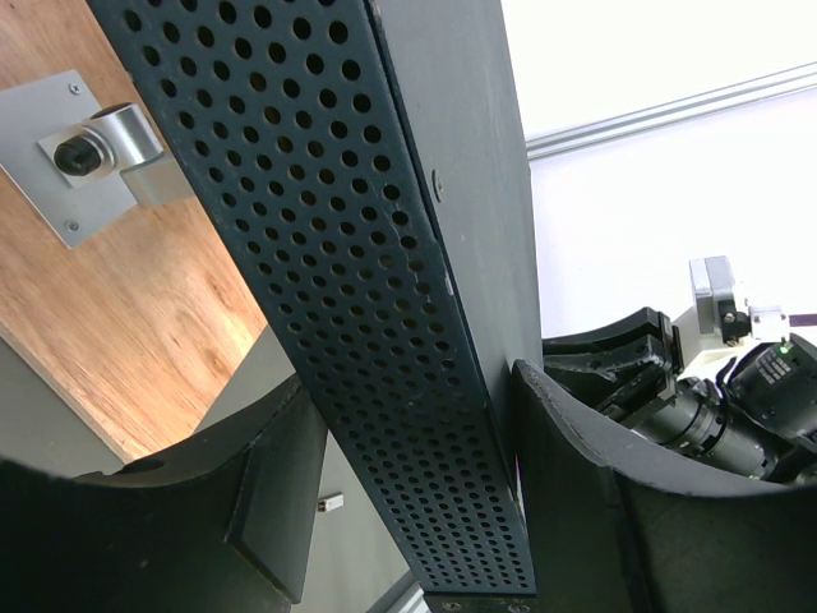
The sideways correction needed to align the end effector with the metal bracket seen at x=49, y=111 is 257 millimetres left.
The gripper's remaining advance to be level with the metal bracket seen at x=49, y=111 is 240 millimetres.
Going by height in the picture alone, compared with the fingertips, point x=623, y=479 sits lower.
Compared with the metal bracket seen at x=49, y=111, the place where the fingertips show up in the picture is lower.
